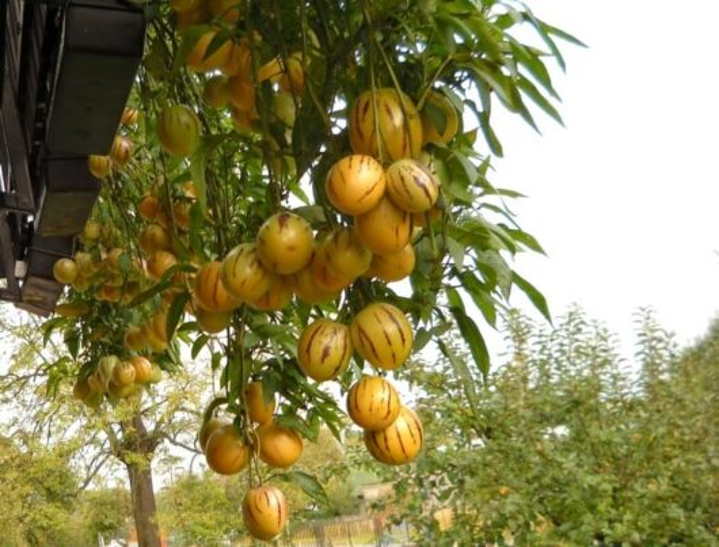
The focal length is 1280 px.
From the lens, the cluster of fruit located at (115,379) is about 234 cm away.
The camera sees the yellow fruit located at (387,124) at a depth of 117 cm.
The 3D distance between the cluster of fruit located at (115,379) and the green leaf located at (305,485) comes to 91 cm.
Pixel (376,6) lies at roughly 123 cm from the camera.
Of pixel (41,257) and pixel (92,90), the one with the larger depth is pixel (41,257).
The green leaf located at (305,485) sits 152 cm from the camera.
